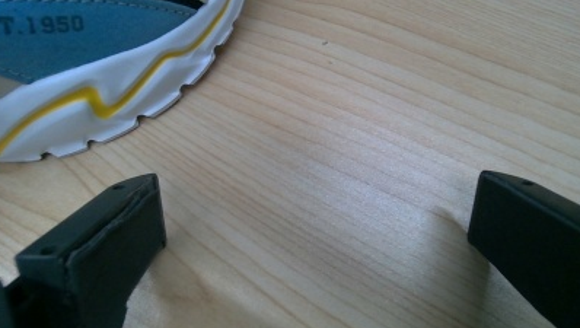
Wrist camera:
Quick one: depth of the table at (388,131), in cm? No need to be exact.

11 cm.

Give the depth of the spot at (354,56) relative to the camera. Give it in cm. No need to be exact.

Looks like 13 cm.

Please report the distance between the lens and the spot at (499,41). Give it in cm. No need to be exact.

About 13 cm from the camera.

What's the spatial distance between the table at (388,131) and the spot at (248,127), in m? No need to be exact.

Straight line: 0.05 m.

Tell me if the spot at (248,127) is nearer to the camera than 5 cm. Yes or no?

no

